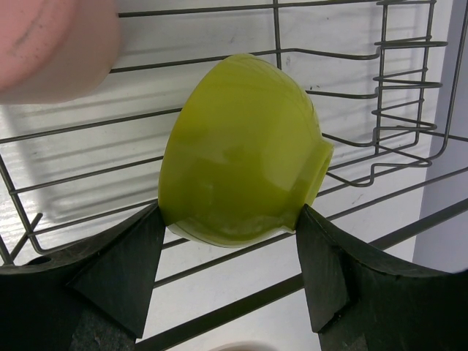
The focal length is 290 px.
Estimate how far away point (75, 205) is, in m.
0.209
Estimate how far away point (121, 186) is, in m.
0.219
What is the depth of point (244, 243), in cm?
13.7
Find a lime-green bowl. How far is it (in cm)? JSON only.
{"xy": [247, 156], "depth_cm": 12.0}
